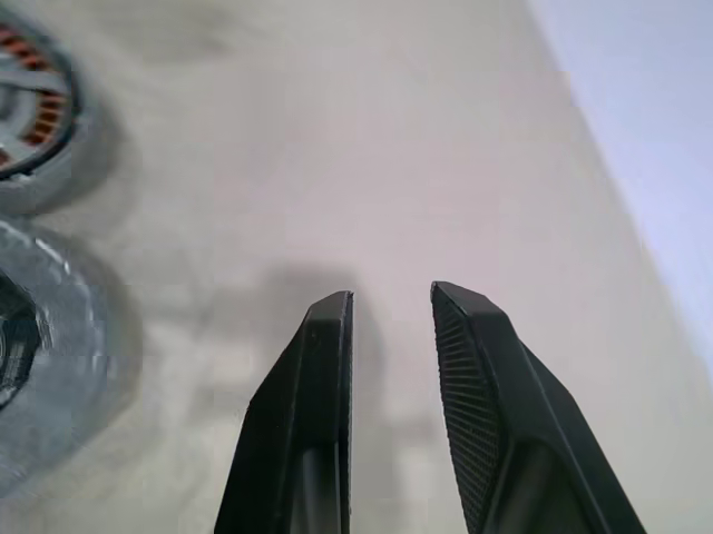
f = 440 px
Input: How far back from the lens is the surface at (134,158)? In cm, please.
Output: 19.5 centimetres
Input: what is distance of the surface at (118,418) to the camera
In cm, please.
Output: 15.4 centimetres
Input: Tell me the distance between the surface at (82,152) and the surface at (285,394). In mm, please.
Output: 165 millimetres
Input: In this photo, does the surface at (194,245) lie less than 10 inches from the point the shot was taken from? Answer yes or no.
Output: yes
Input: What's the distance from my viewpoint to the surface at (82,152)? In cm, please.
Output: 17.9 centimetres
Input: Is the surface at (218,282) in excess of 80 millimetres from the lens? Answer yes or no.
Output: yes
